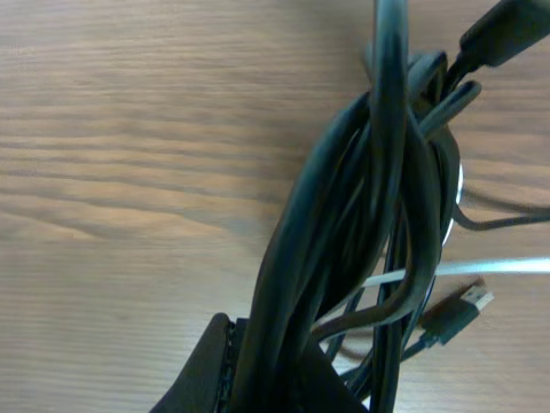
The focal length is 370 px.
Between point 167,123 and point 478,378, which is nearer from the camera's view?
point 478,378

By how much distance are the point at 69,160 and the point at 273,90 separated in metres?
0.144

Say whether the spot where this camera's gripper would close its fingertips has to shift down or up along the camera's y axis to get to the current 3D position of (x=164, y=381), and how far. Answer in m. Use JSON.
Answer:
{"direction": "down", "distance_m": 0.069}

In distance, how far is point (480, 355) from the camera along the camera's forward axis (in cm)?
20.6

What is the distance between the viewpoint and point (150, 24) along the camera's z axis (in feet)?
0.838

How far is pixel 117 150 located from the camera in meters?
0.242

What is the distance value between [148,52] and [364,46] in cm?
14.5

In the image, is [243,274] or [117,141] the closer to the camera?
[243,274]

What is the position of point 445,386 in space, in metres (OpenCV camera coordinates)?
(0.092, 0.097, 0.204)

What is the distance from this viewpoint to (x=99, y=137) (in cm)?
24.4

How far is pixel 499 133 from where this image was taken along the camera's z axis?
0.738ft

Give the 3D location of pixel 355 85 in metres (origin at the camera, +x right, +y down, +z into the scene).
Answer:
(0.051, -0.076, 0.237)

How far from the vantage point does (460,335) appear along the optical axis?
0.208 m

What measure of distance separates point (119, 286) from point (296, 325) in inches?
7.11

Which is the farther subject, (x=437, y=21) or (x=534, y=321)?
(x=437, y=21)

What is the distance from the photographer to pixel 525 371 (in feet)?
0.666

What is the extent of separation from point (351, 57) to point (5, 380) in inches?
11.73

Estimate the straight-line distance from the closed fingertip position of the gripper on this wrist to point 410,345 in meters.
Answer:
0.147

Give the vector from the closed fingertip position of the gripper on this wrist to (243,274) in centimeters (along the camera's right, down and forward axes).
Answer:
(-1.4, 0.7, 12.7)

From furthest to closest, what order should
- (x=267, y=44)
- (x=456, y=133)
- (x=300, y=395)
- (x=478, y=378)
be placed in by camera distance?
(x=267, y=44), (x=456, y=133), (x=478, y=378), (x=300, y=395)

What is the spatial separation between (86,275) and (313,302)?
19.6cm

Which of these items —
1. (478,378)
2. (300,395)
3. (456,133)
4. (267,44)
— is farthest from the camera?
(267,44)

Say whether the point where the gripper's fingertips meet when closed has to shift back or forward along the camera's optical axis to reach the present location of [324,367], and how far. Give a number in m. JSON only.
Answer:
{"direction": "back", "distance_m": 0.026}

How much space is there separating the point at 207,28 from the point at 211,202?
0.121m

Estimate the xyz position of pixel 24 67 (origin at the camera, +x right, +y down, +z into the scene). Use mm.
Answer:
(-181, -100, 258)

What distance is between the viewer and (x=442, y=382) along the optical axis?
8.07 inches

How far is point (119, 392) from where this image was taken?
21.6 centimetres
